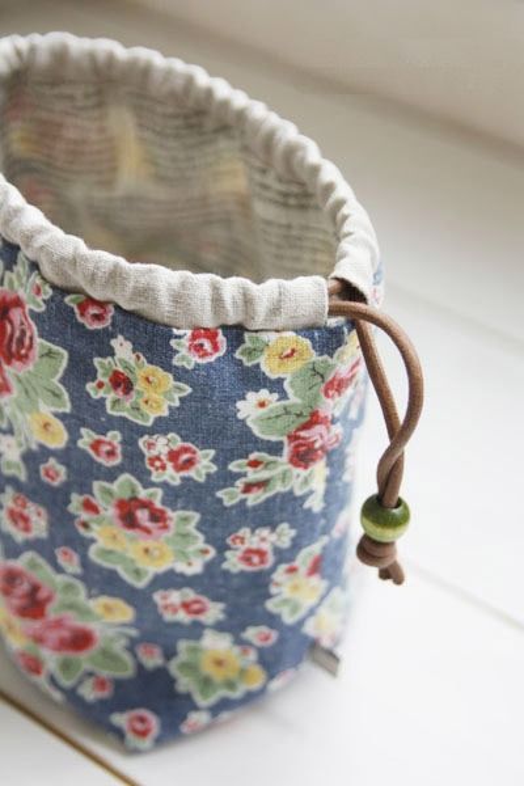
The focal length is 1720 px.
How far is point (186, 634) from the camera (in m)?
0.48
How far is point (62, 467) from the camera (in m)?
0.46
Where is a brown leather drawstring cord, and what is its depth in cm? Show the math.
Pixel: (391, 463)
Endpoints: (377, 311), (396, 583)
Size in pixels = √((396 - 377)² + (583 - 311)²) = 273 px
True size ≈ 6.8 cm
Depth = focal length × true size / size in pixels = 1720 × 6.8 / 273 = 42.8 cm
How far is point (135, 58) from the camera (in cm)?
49.3
